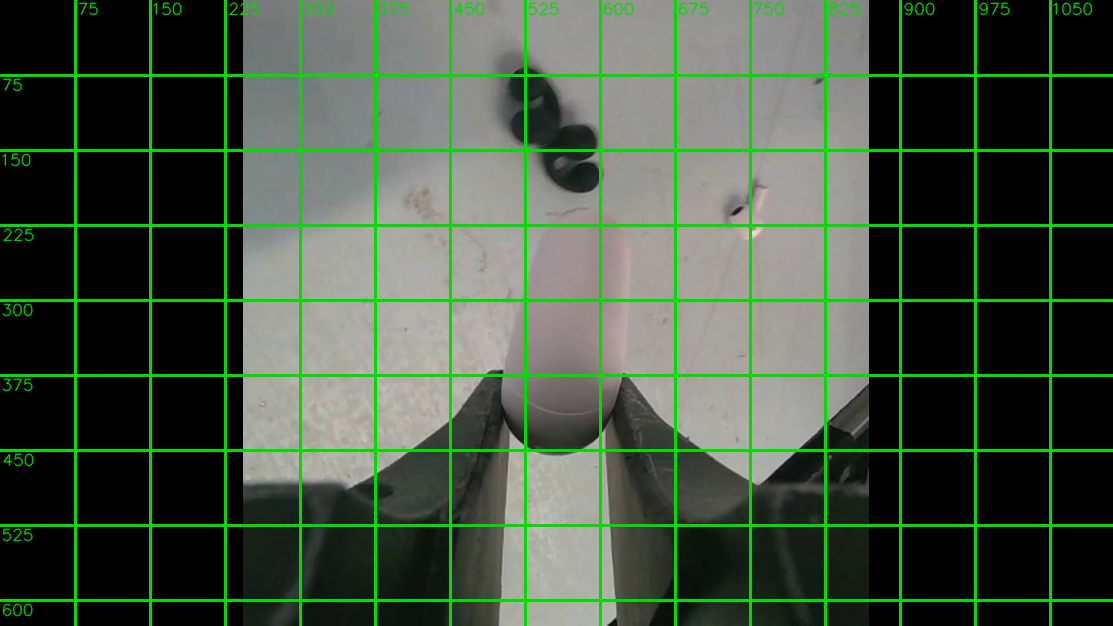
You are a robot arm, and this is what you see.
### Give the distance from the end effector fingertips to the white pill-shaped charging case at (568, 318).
Approximately 3.5 cm

